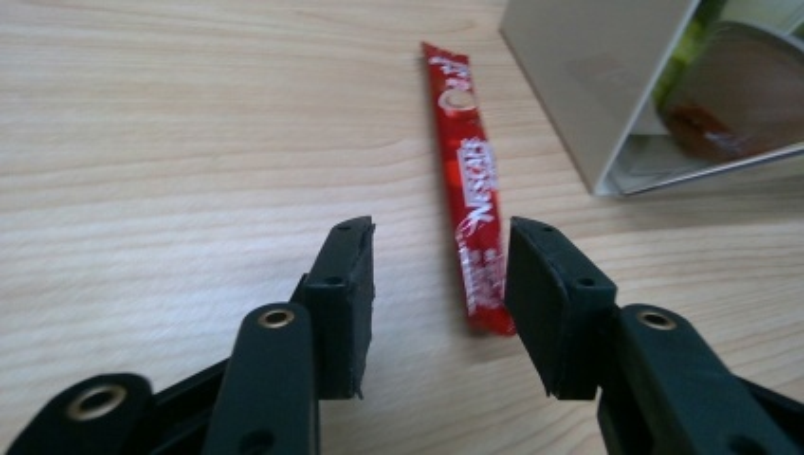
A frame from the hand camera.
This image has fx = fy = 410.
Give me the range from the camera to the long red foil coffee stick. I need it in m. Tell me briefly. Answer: It's 0.145m away.
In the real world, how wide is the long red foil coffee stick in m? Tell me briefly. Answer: 0.019m, roughly.
